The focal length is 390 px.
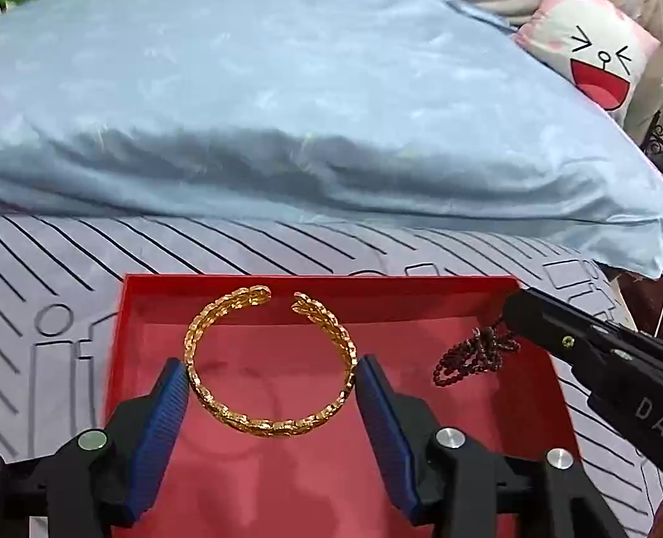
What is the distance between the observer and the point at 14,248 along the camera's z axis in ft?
0.712

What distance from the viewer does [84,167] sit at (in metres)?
0.273

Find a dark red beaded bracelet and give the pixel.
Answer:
[475,358]

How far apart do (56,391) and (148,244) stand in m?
0.121

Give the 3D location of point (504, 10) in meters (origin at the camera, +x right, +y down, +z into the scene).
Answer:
(0.542, -0.736, 0.875)

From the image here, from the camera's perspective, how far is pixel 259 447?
0.188 m

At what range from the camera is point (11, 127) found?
23.9cm

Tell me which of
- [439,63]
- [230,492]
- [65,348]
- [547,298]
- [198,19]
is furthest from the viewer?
[439,63]

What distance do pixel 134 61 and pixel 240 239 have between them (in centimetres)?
25.9

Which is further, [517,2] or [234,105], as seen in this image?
[517,2]

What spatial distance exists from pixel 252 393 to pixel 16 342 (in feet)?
0.504

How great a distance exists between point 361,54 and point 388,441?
19.47 inches

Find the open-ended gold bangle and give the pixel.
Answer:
(270, 362)

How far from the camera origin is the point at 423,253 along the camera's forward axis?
30.2 cm

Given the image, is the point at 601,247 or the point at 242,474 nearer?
the point at 242,474

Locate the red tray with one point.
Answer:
[532, 352]

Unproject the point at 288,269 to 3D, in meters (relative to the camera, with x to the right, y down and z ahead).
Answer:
(-0.029, 0.000, 0.266)

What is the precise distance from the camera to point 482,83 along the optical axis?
524 mm

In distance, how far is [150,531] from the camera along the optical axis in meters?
0.145

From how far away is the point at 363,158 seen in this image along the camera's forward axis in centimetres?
33.6
